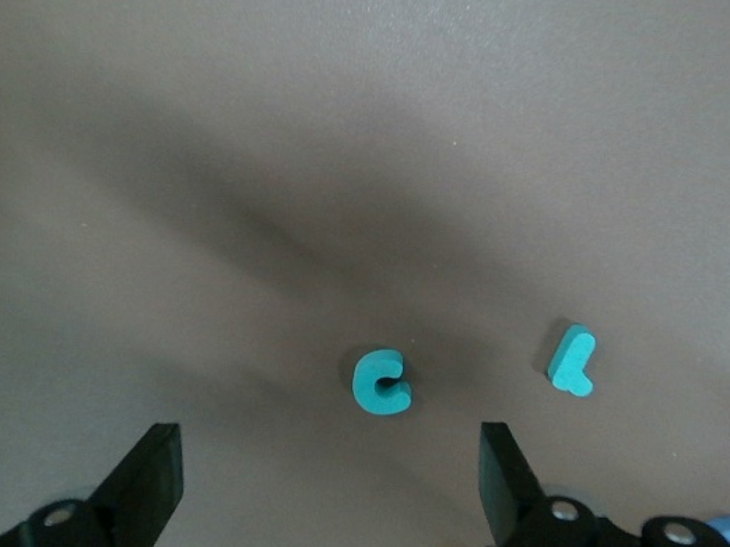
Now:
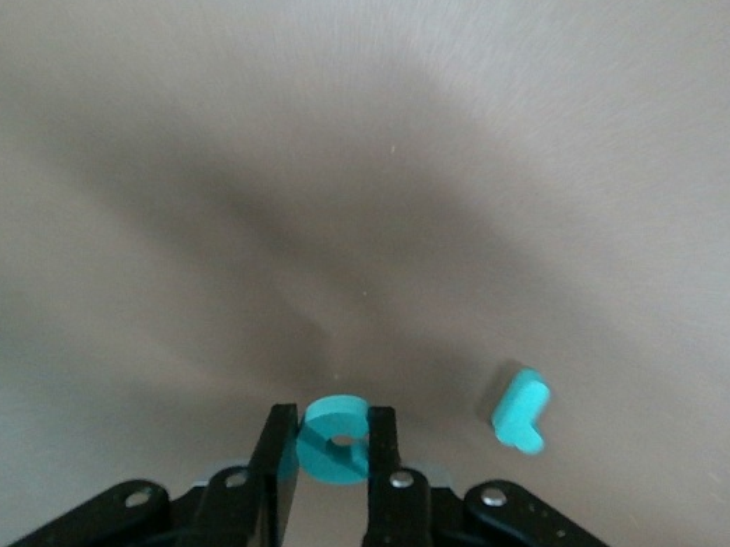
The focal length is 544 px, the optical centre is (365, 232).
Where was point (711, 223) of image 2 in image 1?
[720, 188]
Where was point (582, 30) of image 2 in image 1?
[601, 38]
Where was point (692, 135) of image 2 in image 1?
[699, 116]
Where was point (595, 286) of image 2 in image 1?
[627, 249]
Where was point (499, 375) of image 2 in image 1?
[551, 333]
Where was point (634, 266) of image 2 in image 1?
[658, 229]
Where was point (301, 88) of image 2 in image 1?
[375, 103]
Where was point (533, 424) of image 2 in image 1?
[584, 370]
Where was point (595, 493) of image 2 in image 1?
[640, 430]
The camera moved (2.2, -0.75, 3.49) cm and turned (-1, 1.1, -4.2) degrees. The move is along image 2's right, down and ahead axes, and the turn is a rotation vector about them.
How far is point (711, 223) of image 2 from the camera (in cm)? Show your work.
In image 1: (720, 188)
Lens distortion: small
With the camera's turn undone = (720, 188) rotated by (1, -1.1, 4.2) degrees = (708, 205)
Disparity in y = 205 − 223 = -18 px
Pixels from centre = 205 − 232 = -27 px
Depth = (focal length × move down − pixels from centre × move ahead) / disparity = (544 × (-0.75) − (-27) × 3.49) / (-18) = (-408 − (-94.23)) / (-18) = -313.77 / (-18) = 17.4 cm
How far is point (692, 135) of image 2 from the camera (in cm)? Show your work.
In image 1: (699, 116)
Lens distortion: small
With the camera's turn undone = (699, 116) rotated by (1, -1.1, 4.2) degrees = (694, 132)
Disparity in y = 132 − 135 = -3 px, too small to triangulate
Depth ≈ 15.9 cm
